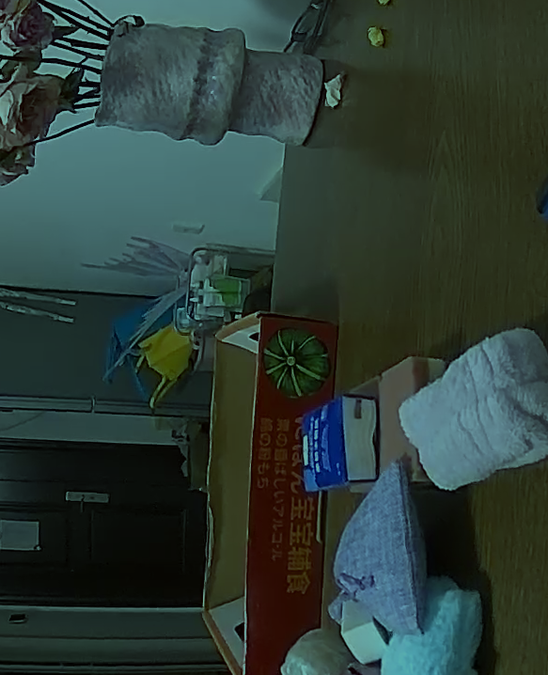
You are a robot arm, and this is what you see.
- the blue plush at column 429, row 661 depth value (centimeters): 31.9
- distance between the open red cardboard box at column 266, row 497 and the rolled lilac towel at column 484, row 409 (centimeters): 33.0
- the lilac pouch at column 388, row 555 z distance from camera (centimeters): 35.5
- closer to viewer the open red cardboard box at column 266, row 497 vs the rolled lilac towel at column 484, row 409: rolled lilac towel
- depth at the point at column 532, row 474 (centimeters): 31.3
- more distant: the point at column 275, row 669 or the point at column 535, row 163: point at column 275, row 669
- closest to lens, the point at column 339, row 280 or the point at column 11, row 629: point at column 339, row 280
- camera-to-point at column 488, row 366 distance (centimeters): 28.0
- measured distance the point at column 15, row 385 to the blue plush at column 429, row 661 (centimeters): 304.4
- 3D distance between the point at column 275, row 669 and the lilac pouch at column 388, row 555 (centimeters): 27.7
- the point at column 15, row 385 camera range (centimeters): 308.3
